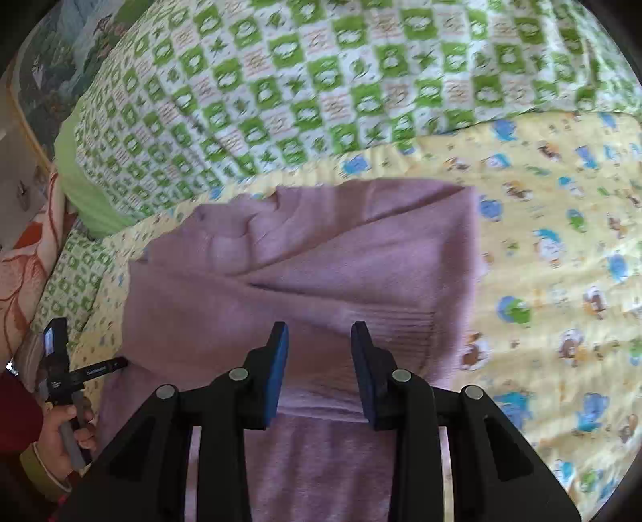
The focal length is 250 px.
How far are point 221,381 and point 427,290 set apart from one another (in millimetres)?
140

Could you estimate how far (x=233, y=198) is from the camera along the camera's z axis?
0.34 m

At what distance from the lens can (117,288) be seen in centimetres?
40.5

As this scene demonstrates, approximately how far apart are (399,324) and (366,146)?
0.778ft

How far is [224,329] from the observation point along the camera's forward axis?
0.731 feet

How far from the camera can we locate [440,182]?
186mm

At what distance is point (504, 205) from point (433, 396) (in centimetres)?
19.1

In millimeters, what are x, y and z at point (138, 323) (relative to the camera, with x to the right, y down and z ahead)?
(-265, 85, 283)

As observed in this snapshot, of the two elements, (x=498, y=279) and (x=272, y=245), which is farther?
(x=272, y=245)

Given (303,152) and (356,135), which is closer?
(356,135)

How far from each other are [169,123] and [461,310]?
42.8cm

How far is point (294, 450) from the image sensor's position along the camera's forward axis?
14.6cm

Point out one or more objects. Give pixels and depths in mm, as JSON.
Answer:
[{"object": "green-and-white checked quilt", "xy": [321, 72], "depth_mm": 224}]

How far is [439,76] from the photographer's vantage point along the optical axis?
193 millimetres

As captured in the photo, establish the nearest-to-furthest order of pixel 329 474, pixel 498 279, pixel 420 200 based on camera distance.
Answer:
pixel 329 474, pixel 498 279, pixel 420 200

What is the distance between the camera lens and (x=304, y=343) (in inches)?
7.53

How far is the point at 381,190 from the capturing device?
21.1cm

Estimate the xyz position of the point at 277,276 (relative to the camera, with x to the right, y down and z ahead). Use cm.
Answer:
(-3.8, 1.0, 22.2)
